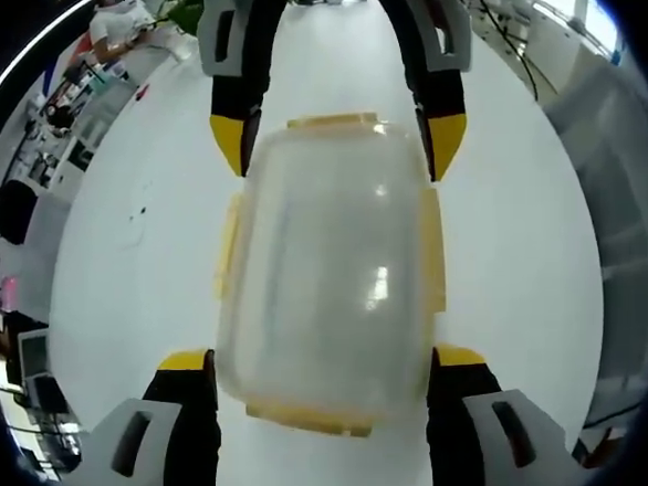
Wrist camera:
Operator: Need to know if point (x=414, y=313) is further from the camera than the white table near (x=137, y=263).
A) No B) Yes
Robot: A
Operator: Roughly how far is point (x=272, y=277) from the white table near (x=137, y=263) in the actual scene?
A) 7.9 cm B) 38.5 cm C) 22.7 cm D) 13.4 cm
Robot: C
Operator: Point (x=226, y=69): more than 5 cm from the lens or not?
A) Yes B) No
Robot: A
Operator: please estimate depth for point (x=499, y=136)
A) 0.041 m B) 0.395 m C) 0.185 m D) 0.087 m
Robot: C
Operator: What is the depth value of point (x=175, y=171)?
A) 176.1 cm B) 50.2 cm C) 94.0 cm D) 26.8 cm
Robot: D
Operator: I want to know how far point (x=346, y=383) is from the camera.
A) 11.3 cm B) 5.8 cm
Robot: A
